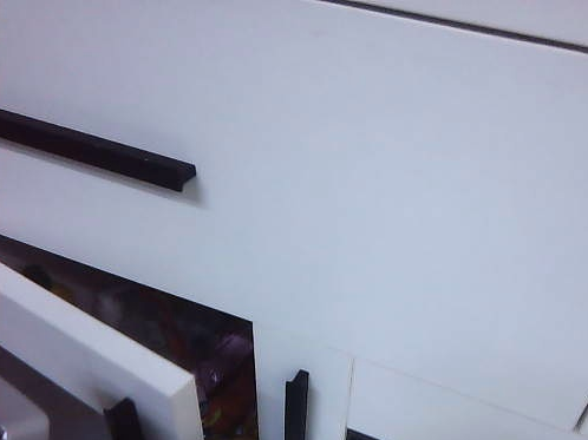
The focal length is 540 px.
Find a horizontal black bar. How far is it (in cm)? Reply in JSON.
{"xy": [118, 158], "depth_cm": 27.2}
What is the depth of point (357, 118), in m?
0.227
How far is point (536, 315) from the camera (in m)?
0.253
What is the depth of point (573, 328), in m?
0.249
